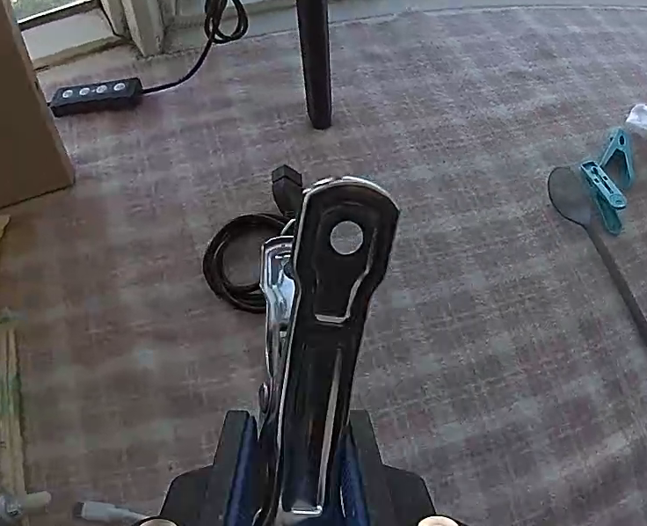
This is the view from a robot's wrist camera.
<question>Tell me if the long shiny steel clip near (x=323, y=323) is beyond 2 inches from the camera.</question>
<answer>Yes</answer>
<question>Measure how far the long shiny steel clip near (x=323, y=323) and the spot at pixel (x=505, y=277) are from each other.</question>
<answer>9.3 inches</answer>
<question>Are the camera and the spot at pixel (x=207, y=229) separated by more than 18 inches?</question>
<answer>No</answer>
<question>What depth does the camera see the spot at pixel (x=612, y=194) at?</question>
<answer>12.7 inches</answer>
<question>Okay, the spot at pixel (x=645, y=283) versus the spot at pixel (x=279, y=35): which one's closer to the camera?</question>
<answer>The spot at pixel (x=645, y=283)</answer>
